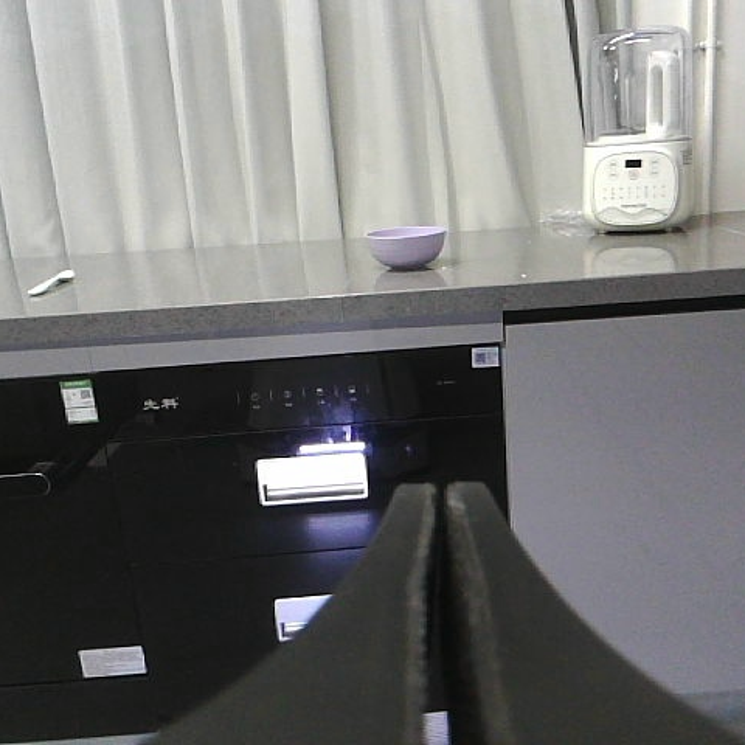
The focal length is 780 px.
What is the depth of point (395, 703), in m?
0.064
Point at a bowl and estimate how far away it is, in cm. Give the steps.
Position in the image: (407, 247)
Endpoints: (370, 248), (441, 248)
Size in pixels = 441 - 370 = 71 px
True size ≈ 11.2 cm
Distance from the camera = focal length × true size / size in pixels = 780 × 11.2 / 71 = 123.0 cm
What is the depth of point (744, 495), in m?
1.195
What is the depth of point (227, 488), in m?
1.170
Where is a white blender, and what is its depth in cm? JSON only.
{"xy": [638, 97], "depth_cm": 147.5}
